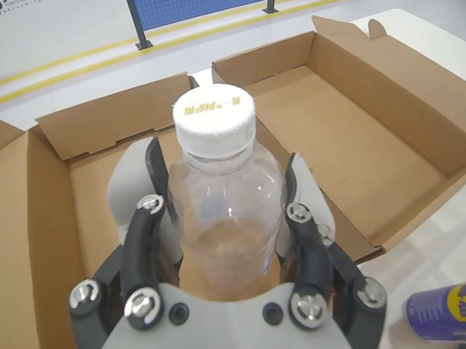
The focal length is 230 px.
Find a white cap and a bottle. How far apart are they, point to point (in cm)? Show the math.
White cap: at (214, 119), depth ≈ 8.8 cm
Bottle: at (227, 194), depth ≈ 10.2 cm
Difference across the image ≈ 3.2 cm
Depth difference = 10.2 - 8.8 = 1.4 cm
Straight-line distance = sqrt(difference across the image^2 + depth difference^2) = sqrt(3.2^2 + 1.4^2) = 3.5 cm
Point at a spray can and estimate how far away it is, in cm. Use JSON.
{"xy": [449, 318], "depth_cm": 15.2}
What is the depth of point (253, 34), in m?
2.16
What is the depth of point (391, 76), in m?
0.32
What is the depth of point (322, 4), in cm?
255.2
